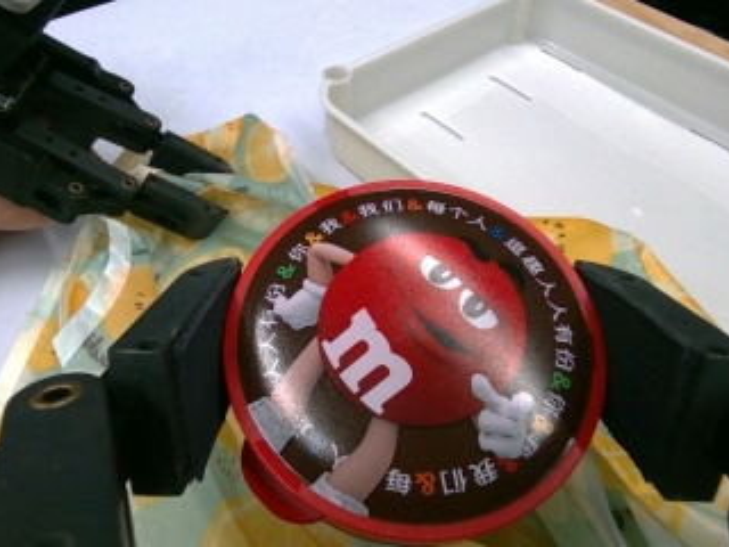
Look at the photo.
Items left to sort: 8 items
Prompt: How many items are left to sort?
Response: There are 8 items left to sort.

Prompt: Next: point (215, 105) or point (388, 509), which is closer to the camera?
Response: point (388, 509)

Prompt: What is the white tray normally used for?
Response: It is normally used for holding or carrying things.

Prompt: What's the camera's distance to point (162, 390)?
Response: ~0.067 meters

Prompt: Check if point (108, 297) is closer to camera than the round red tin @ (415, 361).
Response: no

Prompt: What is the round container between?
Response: The round container is between the two black gripper jaws.

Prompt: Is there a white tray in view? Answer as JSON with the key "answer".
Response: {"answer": "yes"}

